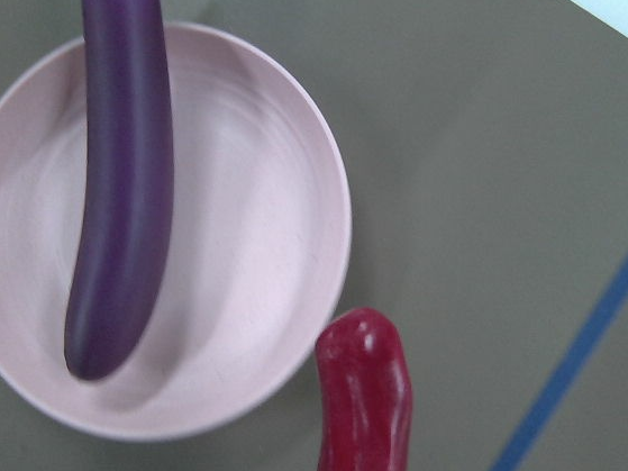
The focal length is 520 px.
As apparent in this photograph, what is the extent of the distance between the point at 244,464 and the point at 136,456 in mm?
55

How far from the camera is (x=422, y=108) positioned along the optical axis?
28.3cm

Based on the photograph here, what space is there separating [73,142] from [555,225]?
262 mm

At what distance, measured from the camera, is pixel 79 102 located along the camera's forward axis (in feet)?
0.946

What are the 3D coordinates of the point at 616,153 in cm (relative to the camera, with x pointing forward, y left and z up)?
(27.1, -15.9, 4.3)

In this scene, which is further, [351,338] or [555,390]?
[555,390]

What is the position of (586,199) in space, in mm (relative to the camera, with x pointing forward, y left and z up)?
(269, -142, 19)

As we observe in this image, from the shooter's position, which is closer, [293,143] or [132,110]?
[132,110]

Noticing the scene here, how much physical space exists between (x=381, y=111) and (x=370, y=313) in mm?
166

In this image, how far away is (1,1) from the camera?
0.314 metres

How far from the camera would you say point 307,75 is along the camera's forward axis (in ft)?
0.955

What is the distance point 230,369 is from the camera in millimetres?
255

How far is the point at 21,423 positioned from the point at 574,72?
0.348m

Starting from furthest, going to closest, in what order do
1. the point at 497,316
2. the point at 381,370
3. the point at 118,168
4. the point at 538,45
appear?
the point at 538,45 → the point at 497,316 → the point at 118,168 → the point at 381,370

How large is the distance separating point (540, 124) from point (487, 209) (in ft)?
0.182

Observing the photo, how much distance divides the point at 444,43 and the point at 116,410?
0.256m

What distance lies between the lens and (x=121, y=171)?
237mm

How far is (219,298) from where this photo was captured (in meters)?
0.266

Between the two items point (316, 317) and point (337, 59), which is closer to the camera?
point (316, 317)

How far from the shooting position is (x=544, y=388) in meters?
0.255

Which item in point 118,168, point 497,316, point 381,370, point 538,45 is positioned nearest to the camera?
point 381,370

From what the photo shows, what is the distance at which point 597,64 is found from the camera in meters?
0.280

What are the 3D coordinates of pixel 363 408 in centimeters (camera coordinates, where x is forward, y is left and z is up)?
(13.8, -1.3, -4.6)
